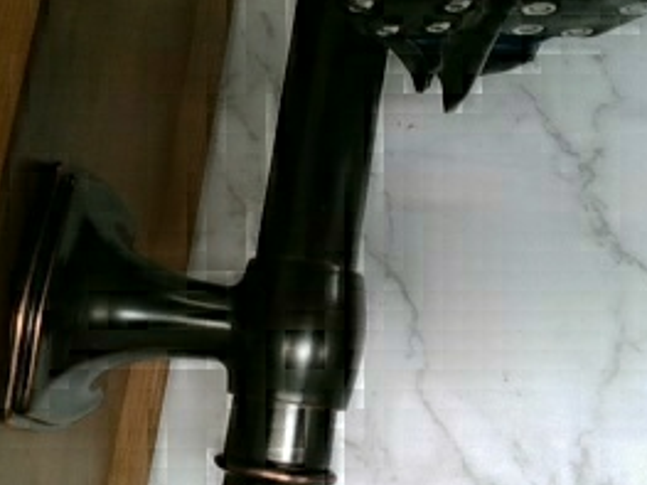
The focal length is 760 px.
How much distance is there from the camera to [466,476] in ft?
0.703

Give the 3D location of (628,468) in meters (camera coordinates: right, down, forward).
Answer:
(0.083, 0.061, 0.213)

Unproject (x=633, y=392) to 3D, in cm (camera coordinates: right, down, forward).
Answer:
(8.6, 4.1, 21.6)

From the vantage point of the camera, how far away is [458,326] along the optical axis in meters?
0.221

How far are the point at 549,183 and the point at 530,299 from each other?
35 mm

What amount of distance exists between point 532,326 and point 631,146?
61mm

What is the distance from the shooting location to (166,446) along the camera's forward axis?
0.705 feet

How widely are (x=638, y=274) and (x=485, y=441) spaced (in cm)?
6.5

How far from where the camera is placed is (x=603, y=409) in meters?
0.216

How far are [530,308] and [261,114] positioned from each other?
9.8 centimetres

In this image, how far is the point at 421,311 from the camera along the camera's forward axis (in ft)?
0.729

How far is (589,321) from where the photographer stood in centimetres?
22.0

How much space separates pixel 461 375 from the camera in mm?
219

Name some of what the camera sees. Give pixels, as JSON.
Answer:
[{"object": "handle", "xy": [311, 242]}]

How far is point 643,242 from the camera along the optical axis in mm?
223
